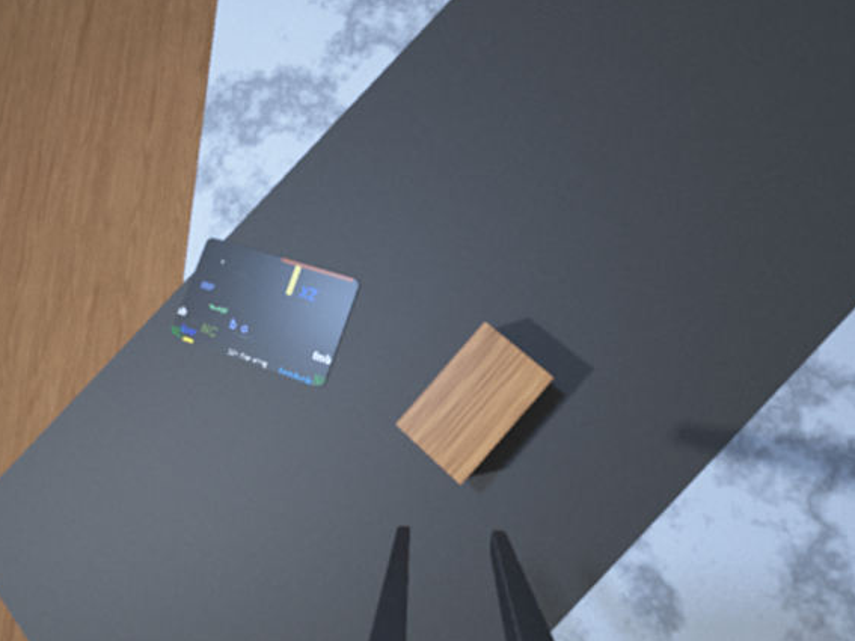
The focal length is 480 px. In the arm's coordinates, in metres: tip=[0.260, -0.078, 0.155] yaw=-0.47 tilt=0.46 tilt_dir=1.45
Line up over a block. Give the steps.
Block: pixel (474, 401)
Spot straight below the gripper: (470, 485)
Error right in the image: about 0.001 m
Error up in the image: about 0.035 m
Image right, in the arm's axes = (cos(yaw), sin(yaw)) = (cos(-0.47), sin(-0.47)) = (0.892, -0.453)
Image up, in the arm's axes = (-sin(yaw), cos(yaw)) = (0.453, 0.892)
Move = error right * image right + error up * image up = 0.001 * (0.892, -0.453) + 0.035 * (0.453, 0.892) = (0.017, 0.031) m
New position = tip + move = (0.260, -0.078) + (0.017, 0.031) = (0.277, -0.047) m
Distance to move = sqrt(0.017^2 + 0.031^2) = 0.035 m
Lined up to begin with (within 0.02 m)? 0.035 >= 0.02, so no
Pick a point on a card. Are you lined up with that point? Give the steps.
Card: pixel (266, 309)
Spot straight below the gripper: (470, 485)
Error right in the image: about -0.102 m
Error up in the image: about 0.077 m
Image right, in the arm's axes = (cos(yaw), sin(yaw)) = (cos(-0.47), sin(-0.47)) = (0.892, -0.453)
Image up, in the arm's axes = (-sin(yaw), cos(yaw)) = (0.453, 0.892)
Move = error right * image right + error up * image up = -0.102 * (0.892, -0.453) + 0.077 * (0.453, 0.892) = (-0.056, 0.115) m
New position = tip + move = (0.260, -0.078) + (-0.056, 0.115) = (0.204, 0.037) m
Distance to move = sqrt((-0.056)^2 + 0.115^2) = 0.128 m
Lined up (within 0.02 m)? 0.128 >= 0.02, so no
